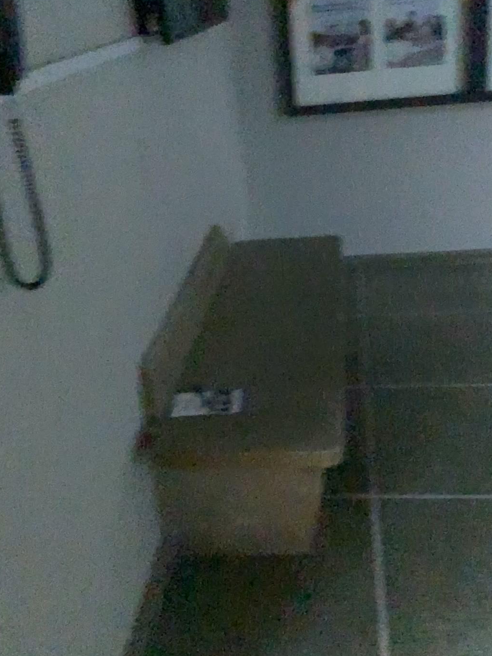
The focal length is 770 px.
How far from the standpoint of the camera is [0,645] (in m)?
1.31

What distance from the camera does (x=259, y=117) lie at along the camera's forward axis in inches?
158

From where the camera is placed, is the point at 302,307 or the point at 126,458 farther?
the point at 302,307

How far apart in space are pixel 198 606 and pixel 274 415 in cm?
55

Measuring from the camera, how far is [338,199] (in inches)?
165

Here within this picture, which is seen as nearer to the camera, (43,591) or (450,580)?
(43,591)

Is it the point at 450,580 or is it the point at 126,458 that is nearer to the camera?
the point at 126,458

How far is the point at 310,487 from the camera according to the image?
226 centimetres

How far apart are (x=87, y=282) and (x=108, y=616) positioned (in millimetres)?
770

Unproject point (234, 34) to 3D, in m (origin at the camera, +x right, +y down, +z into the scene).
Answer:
(-0.06, -1.49, 3.84)

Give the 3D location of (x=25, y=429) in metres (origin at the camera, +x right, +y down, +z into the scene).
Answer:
(-0.39, 0.18, 1.40)

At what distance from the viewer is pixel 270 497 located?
2.24m

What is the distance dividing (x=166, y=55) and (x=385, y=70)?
1.87 metres

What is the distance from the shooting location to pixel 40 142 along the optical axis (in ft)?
4.77

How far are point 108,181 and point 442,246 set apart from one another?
9.12 ft

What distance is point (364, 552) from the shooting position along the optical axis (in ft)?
7.34

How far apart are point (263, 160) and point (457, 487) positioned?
2.26 metres

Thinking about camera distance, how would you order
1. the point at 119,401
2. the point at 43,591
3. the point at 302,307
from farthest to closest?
the point at 302,307, the point at 119,401, the point at 43,591

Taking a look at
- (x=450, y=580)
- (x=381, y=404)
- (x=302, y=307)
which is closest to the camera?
(x=450, y=580)

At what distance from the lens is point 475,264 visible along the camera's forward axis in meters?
4.14

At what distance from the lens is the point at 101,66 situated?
1.80 m

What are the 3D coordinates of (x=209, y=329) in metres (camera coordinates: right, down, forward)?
(-0.12, 0.00, 2.60)

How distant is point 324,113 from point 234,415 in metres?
2.35
